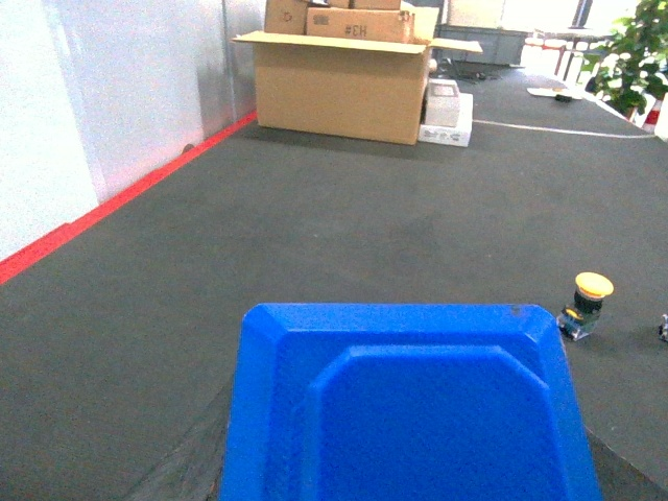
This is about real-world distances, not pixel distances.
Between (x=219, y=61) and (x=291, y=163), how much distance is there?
397 mm

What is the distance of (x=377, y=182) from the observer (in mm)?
924

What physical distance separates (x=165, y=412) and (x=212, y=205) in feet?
1.55

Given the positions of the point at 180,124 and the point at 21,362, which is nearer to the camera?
the point at 21,362

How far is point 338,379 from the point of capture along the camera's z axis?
2.41 inches

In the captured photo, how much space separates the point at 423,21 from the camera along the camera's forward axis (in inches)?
48.29

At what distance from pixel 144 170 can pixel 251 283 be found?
485 millimetres

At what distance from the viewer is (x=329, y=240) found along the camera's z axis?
27.69 inches

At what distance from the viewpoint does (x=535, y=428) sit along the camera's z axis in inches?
2.47

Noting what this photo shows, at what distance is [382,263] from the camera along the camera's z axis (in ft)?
2.13

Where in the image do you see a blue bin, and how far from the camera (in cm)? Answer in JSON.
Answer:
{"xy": [407, 408], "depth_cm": 6.3}

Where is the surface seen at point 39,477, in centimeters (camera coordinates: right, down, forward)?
(-25.2, 17.8, 34.8)

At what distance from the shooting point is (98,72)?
2.405ft

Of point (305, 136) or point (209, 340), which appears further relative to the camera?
point (305, 136)

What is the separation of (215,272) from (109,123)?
0.41 meters

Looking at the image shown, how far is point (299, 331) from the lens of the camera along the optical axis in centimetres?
6.5

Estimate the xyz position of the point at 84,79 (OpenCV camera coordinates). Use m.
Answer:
(-0.438, -0.307, 0.705)

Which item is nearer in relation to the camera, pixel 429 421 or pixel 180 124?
pixel 429 421
